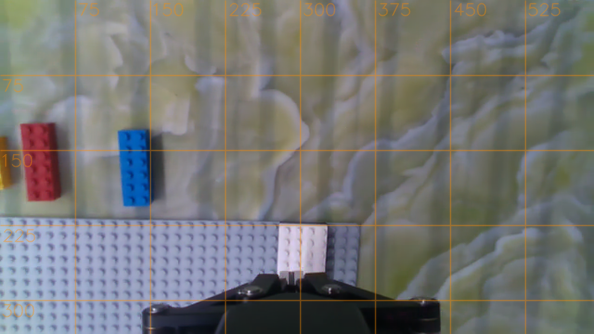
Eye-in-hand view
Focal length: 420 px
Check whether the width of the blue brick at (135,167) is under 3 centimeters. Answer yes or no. yes
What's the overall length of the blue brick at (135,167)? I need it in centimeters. I'd put the blue brick at (135,167) at 4.7 centimeters.
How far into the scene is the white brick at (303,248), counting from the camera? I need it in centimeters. Roughly 27.9 centimeters from the viewpoint.
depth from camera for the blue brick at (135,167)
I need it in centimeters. Looks like 25.9 centimeters.
